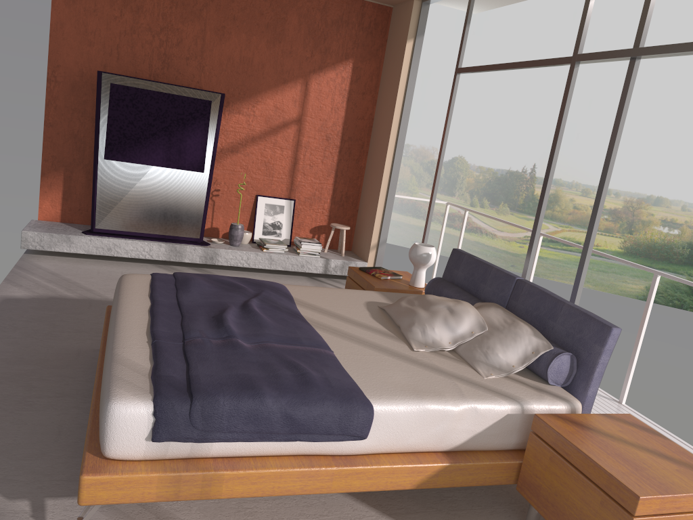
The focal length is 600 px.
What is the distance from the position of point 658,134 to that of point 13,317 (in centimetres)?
2144

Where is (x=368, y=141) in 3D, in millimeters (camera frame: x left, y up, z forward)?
(-262, 1416, 7154)

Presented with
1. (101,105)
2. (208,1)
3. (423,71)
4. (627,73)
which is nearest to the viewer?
(627,73)

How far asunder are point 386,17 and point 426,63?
1704 cm

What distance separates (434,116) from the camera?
2318cm

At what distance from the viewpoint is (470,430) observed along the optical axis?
2.75 meters

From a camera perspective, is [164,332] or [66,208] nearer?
[164,332]

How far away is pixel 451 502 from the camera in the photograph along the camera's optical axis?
2929 mm

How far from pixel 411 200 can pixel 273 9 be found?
17823mm

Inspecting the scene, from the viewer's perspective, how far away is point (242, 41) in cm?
644

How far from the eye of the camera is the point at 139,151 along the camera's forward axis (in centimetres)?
597

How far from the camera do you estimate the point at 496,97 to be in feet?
73.1

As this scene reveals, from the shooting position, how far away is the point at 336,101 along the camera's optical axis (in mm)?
6913

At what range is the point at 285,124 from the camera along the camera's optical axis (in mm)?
6795

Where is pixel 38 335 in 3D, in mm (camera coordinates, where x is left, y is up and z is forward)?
(2079, -509, 4047)

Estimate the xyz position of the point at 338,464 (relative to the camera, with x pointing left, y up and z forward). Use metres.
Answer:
(0.03, -0.86, 2.51)

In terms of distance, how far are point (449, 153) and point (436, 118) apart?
1.43 m

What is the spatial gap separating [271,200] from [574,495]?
5110mm

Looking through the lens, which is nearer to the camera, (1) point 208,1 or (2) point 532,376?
(2) point 532,376

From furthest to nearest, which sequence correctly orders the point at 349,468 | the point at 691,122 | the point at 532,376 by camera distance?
the point at 691,122, the point at 532,376, the point at 349,468

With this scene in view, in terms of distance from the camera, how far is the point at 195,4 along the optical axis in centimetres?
620

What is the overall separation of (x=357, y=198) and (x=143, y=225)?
8.31 feet

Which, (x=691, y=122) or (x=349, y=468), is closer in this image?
(x=349, y=468)
